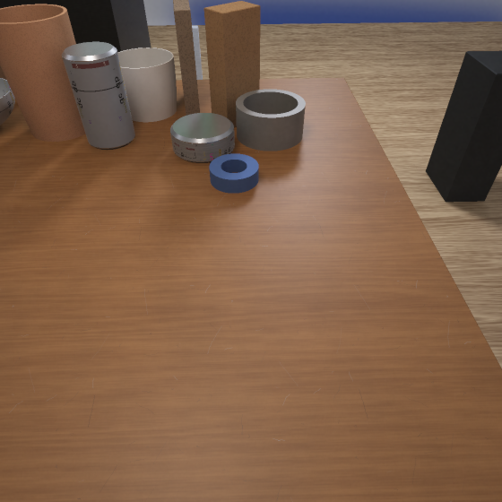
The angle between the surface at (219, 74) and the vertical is 0 degrees.
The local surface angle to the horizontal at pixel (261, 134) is 90 degrees.
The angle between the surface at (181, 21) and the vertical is 0 degrees.
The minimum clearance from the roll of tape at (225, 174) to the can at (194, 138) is 1.7 cm.
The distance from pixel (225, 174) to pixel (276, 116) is 11.5 cm.
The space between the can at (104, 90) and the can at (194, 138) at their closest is 6.2 cm.
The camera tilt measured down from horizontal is 43 degrees.
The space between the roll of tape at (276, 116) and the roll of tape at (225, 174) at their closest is 5.0 cm.
